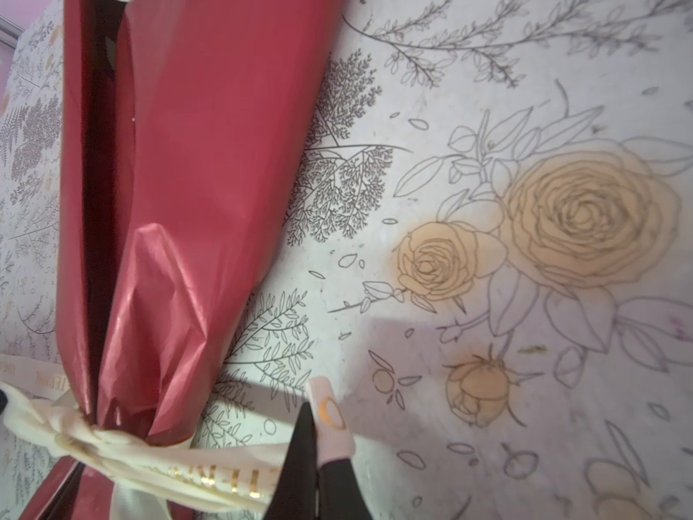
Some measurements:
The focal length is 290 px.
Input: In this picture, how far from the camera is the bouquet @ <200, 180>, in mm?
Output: Roughly 108 mm.
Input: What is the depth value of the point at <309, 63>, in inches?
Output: I'd say 4.7 in.
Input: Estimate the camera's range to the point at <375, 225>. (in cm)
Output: Estimated at 11.8 cm.
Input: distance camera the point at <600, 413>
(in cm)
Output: It's roughly 8.4 cm from the lens.
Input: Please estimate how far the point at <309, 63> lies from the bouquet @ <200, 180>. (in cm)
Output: My estimate is 6.5 cm.
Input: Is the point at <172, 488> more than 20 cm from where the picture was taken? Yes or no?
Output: No.
